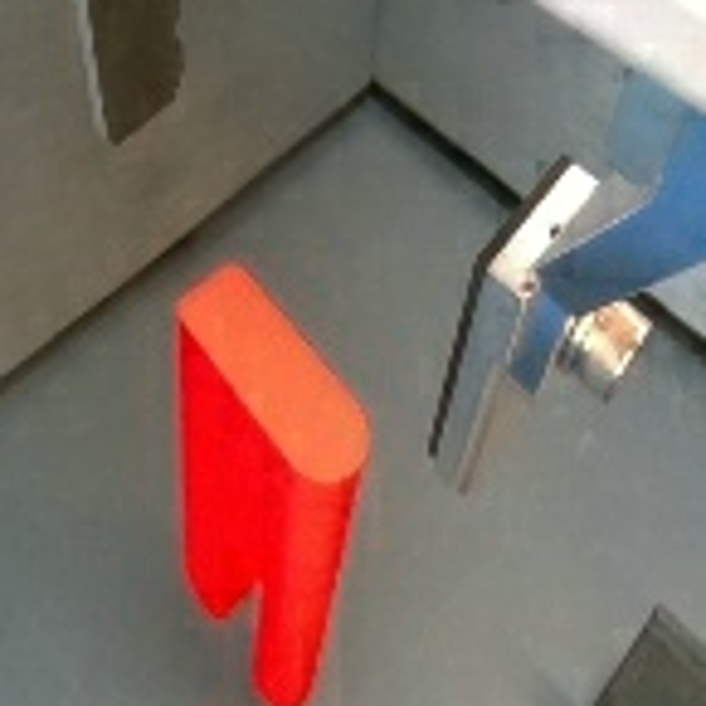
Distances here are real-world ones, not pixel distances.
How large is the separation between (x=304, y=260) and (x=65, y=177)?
104mm

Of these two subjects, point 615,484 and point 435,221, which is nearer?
point 615,484

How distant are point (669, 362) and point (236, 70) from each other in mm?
207

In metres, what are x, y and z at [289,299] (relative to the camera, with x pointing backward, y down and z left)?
(-0.322, -0.017, 0.027)

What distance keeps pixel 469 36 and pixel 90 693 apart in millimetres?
277

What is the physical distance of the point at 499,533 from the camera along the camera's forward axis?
0.924 ft

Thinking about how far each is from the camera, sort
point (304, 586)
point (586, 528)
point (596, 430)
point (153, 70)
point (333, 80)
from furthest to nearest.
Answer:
point (333, 80), point (596, 430), point (586, 528), point (304, 586), point (153, 70)

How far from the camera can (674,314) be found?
0.335 m

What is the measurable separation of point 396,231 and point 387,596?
0.138m

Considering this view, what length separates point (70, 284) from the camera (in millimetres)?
286

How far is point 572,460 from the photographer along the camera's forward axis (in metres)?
0.303

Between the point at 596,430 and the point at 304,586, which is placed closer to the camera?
the point at 304,586

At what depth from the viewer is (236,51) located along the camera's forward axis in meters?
0.335

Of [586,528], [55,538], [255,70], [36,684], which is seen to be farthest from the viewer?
[255,70]

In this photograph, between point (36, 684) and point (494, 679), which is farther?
point (494, 679)

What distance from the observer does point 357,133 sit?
1.252 feet

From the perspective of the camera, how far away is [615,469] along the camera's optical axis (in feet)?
0.999

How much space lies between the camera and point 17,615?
0.235 metres

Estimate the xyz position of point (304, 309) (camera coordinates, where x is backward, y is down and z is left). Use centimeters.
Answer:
(-32.0, -1.4, 2.1)

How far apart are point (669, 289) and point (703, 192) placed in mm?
262

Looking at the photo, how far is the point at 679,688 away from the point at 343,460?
0.422 feet

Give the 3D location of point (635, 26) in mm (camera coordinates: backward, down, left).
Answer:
(-72, -22, -25)

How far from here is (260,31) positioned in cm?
34.3
